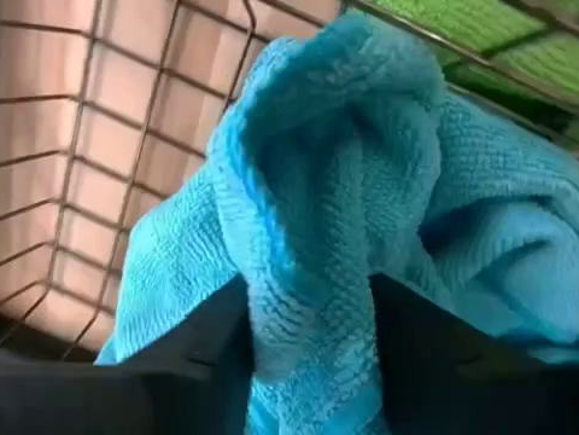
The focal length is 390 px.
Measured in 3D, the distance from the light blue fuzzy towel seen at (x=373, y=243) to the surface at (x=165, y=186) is 4.3 inches.
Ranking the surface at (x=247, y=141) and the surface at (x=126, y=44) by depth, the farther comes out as the surface at (x=126, y=44).
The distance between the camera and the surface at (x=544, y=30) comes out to 4.9 inches.
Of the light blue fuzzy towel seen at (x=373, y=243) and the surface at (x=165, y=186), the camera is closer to the light blue fuzzy towel seen at (x=373, y=243).
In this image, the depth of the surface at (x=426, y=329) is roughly 2.8 inches.
